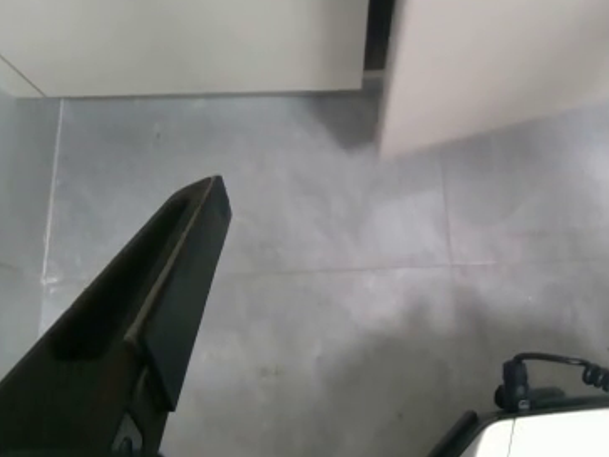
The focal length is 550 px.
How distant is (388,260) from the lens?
2.489 feet

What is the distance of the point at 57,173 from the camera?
80.0 centimetres

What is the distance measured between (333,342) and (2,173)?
453mm

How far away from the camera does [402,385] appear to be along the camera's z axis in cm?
71.7

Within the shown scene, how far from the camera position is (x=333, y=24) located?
561 millimetres

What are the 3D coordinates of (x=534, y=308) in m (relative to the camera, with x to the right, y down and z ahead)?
(0.323, 0.113, 0.728)

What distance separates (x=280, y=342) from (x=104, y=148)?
1.205ft

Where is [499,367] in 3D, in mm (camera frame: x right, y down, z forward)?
(265, 189, 712)

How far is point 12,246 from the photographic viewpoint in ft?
2.347

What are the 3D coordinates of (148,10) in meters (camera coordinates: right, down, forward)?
(-0.147, -0.209, 0.541)

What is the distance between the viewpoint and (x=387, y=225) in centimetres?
77.0

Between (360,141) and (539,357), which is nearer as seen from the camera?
(539,357)

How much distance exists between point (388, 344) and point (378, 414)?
0.091 m

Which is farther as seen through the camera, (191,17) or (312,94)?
(312,94)

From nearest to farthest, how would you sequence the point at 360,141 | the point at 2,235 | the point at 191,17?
1. the point at 191,17
2. the point at 2,235
3. the point at 360,141

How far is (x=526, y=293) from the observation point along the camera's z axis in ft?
2.409

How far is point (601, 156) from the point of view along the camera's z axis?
777 millimetres

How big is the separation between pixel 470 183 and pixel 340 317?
0.900ft

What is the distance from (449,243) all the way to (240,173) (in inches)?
12.40

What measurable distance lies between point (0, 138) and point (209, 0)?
33.4 cm

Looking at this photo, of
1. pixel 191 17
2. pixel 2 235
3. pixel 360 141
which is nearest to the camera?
pixel 191 17

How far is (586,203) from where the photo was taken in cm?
76.1

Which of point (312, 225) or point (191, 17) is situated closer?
point (191, 17)
